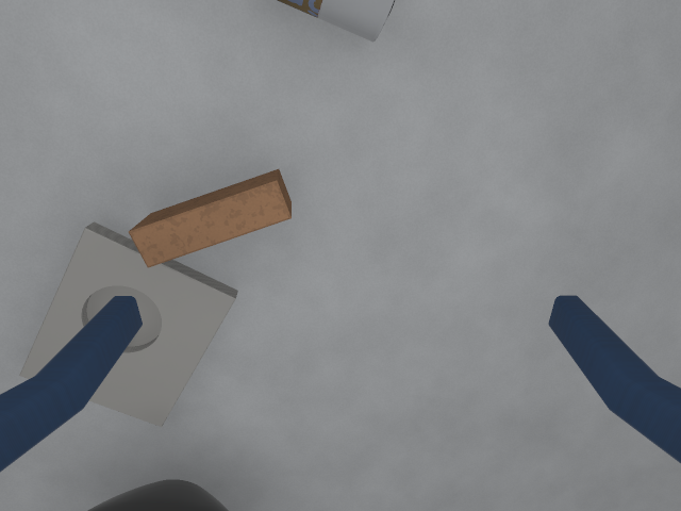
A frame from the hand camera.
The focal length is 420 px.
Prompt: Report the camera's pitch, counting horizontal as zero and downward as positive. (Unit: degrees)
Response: 69

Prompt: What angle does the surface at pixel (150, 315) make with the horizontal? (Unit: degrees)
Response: 0

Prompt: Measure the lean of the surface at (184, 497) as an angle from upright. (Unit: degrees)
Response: 33

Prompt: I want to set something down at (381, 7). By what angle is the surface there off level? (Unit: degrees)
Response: 22

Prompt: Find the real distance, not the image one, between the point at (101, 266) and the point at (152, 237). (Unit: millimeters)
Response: 39

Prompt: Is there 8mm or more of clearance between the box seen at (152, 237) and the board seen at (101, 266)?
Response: no

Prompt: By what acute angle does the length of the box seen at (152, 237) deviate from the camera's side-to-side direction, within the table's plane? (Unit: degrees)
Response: 18

